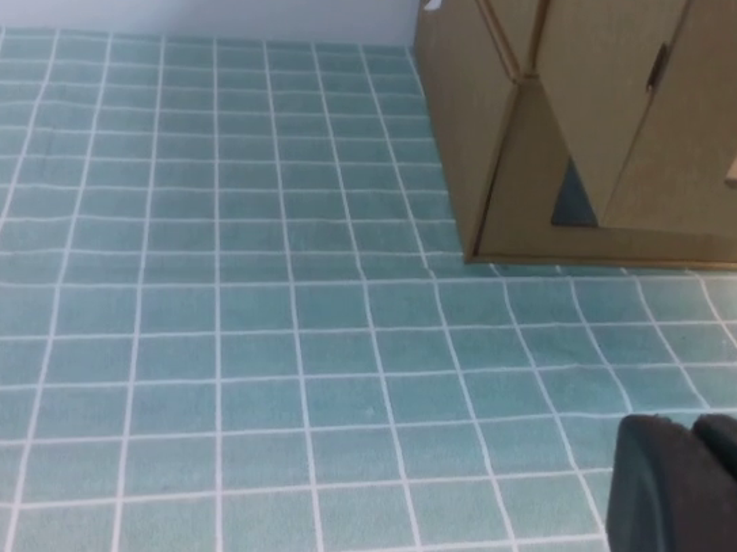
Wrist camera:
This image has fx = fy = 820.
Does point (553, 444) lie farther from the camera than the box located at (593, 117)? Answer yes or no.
Yes

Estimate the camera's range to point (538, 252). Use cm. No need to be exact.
44 centimeters

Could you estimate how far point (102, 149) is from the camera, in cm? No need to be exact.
49 centimeters

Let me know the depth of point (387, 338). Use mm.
390 millimeters

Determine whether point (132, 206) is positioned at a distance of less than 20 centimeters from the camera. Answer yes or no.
No

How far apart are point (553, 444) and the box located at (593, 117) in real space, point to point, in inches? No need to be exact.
6 inches

